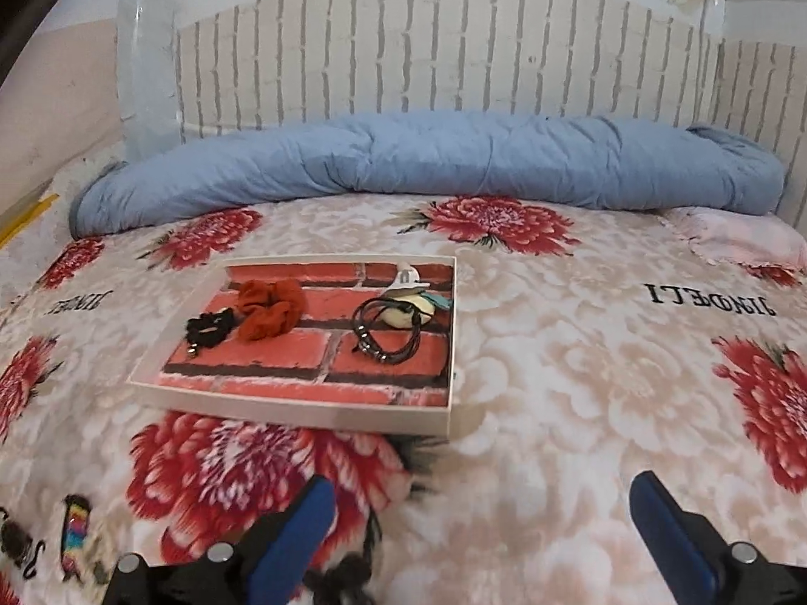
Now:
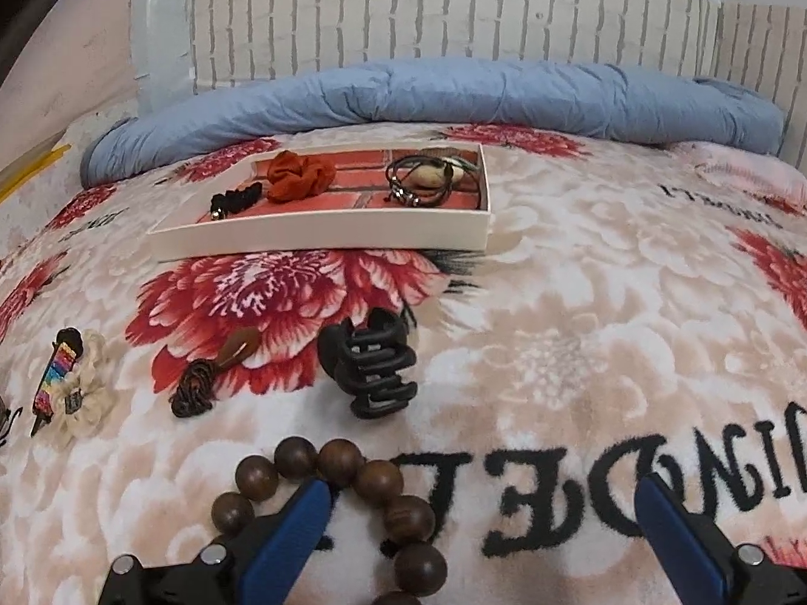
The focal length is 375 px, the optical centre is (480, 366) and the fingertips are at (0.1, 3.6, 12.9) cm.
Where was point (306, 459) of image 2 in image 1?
out of view
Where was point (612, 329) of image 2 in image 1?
[557, 547]
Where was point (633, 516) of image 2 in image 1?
out of view
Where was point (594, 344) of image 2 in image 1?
[536, 568]
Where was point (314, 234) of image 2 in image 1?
[283, 419]
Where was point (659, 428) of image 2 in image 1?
out of view
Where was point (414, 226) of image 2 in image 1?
[376, 419]
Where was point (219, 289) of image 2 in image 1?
[204, 470]
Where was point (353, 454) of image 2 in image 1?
out of view
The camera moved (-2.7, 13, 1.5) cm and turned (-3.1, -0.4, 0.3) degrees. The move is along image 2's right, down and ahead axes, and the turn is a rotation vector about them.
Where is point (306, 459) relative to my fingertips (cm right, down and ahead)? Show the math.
In image 1: out of view, so can't triangulate
Depth ≈ 13.7 cm
Right of the camera ≈ -7.1 cm
Down from the camera ≈ 3.7 cm
From the fingertips = (right, down, depth) − fingertips = (-7.1, 3.7, 13.7) − (0.1, 3.6, 12.9) = (-7.2, 0.1, 0.8) cm
Would the fingertips close on that exact spot? no
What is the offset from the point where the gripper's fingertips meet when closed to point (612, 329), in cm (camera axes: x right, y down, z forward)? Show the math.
In image 1: (557, 547)
Lens distortion: too large to triangulate
Depth ≈ 21.9 cm
Right of the camera ≈ 8.1 cm
Down from the camera ≈ -2.3 cm
From the fingertips = (right, down, depth) − fingertips = (8.1, -2.3, 21.9) − (0.1, 3.6, 12.9) = (8.0, -5.9, 9.0) cm
Would the fingertips close on that exact spot? no
